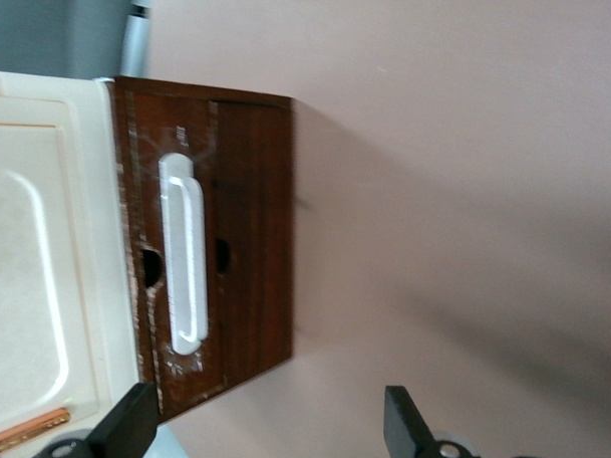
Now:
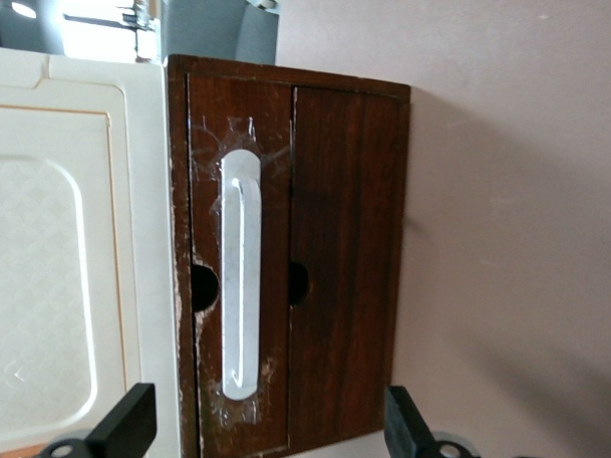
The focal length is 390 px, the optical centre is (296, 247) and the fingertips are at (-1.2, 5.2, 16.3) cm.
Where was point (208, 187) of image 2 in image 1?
[151, 185]
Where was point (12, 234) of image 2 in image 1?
out of view
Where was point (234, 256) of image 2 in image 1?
[178, 240]
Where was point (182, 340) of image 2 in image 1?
[139, 314]
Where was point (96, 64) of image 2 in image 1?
[43, 82]
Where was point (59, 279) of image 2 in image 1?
[24, 276]
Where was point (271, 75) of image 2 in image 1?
[192, 92]
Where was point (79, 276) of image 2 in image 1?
[42, 272]
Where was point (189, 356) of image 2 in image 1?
[145, 325]
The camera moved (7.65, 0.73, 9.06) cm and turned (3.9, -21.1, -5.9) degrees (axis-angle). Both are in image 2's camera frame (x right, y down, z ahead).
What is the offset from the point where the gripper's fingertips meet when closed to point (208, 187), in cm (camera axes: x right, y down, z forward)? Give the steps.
Same point in image 1: (151, 185)
Lens distortion: small
Corrected for the turn = (151, 185) rotated by (-3.9, 21.1, 5.9) degrees = (306, 209)
Parallax in x = 306 - 208 = 98 px
Pixels from centre = 306 - 296 = 10 px
Depth = (focal length * move right - pixels from centre * move ahead) / parallax = (390 * 7.65 - 10 * 9.06) / 98 = (2983.5 - 90.6) / 98 = 2892.9 / 98 = 29.5 cm
Right of the camera = (x - centre x) * depth / focal length = (208 - 296) * 29.5 / 390 = -6.7 cm
Down from the camera = (y - centre y) * depth / focal length = (187 - 247) * 29.5 / 390 = -4.5 cm
From the fingertips = (right, down, depth) - fingertips = (-6.7, -4.5, 29.5) - (-1.2, 5.2, 16.3) = (-5.5, -9.7, 13.2) cm
Would closing now pinch that exact spot? no
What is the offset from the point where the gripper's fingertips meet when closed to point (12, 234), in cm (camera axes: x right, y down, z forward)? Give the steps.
Same point in image 1: out of view, so can't triangulate
Estimated depth ~ 26.7 cm
Right of the camera ~ -19.6 cm
Down from the camera ~ -0.9 cm
From the fingertips = (right, down, depth) - fingertips = (-19.6, -0.9, 26.7) - (-1.2, 5.2, 16.3) = (-18.4, -6.1, 10.4) cm
Would closing now pinch that exact spot? no
